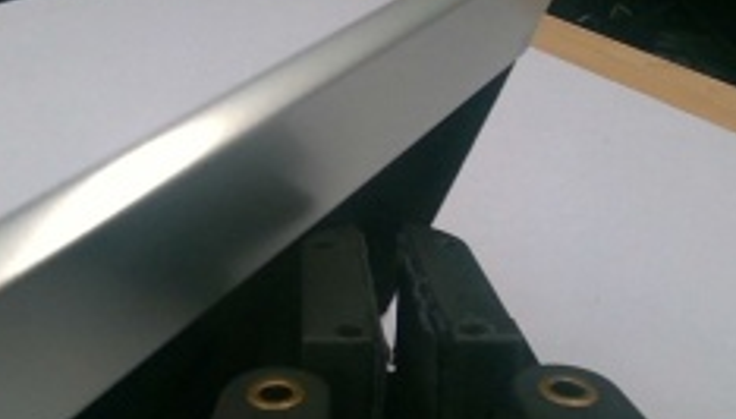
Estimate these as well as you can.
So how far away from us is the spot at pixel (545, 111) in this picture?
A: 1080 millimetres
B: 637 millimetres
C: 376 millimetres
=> C
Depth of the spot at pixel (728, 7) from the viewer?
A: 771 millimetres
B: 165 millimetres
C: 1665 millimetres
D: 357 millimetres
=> C
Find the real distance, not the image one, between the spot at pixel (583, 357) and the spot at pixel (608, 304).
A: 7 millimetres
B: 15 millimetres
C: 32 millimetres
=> C
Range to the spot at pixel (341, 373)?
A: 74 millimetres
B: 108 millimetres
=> A
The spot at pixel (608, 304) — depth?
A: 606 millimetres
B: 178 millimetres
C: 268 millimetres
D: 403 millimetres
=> C
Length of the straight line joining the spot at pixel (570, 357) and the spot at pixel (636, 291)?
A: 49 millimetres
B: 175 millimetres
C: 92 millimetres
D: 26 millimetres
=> A
